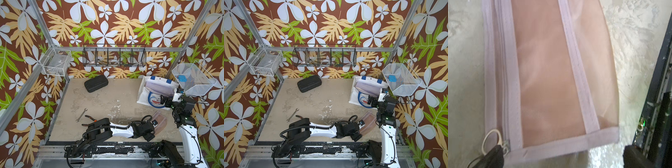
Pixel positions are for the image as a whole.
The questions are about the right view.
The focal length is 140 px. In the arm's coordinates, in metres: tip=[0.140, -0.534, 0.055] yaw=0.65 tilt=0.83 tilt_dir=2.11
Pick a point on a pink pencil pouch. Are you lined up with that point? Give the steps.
Pink pencil pouch: pixel (548, 48)
Where the gripper would land, going straight down: (563, 153)
Error right in the image ≈ -0.014 m
Error up in the image ≈ 0.084 m
Image right, in the arm's axes = (cos(yaw), sin(yaw)) = (cos(0.65), sin(0.65)) = (0.796, 0.605)
Image up, in the arm's axes = (-sin(yaw), cos(yaw)) = (-0.605, 0.796)
Move = error right × image right + error up × image up = -0.014 × (0.796, 0.605) + 0.084 × (-0.605, 0.796) = (-0.062, 0.058) m
New position = tip + move = (0.140, -0.534) + (-0.062, 0.058) = (0.078, -0.476) m
Length of the move = √((-0.062)² + 0.058²) = 0.085 m
Lined up (within 0.02 m)? 0.085 ≥ 0.02, so no
